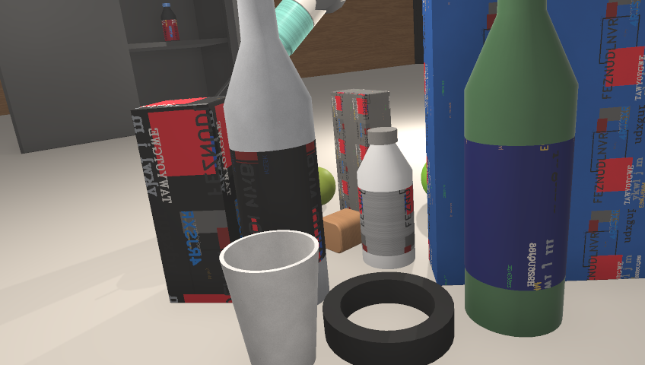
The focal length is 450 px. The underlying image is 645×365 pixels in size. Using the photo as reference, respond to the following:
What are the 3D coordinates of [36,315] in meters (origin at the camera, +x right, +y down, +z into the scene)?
(-0.282, 0.131, 0.443)

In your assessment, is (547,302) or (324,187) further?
(324,187)

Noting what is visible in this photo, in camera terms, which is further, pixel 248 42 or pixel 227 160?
pixel 227 160

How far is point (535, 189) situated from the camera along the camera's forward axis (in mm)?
312

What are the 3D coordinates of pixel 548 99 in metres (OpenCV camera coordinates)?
(0.147, -0.054, 0.294)

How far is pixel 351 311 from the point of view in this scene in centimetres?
39.5

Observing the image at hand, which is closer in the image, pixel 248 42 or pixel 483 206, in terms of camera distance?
pixel 483 206

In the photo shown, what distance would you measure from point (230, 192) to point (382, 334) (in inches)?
7.41

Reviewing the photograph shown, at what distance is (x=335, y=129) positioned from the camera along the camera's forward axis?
61.4cm

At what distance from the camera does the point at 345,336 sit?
0.329 metres

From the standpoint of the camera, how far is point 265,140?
36.1 centimetres

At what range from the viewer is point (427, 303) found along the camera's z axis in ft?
1.249

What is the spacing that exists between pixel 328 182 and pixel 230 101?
1.011ft

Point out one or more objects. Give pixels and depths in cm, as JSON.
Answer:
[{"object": "box", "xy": [189, 193], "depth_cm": 40.4}, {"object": "bottle", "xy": [386, 202], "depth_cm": 44.9}, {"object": "cup", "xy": [274, 295], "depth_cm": 29.4}]

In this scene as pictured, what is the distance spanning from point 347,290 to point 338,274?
0.080m

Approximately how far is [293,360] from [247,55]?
23.5 centimetres

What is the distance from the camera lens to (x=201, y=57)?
6.493ft

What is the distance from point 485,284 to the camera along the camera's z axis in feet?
1.144
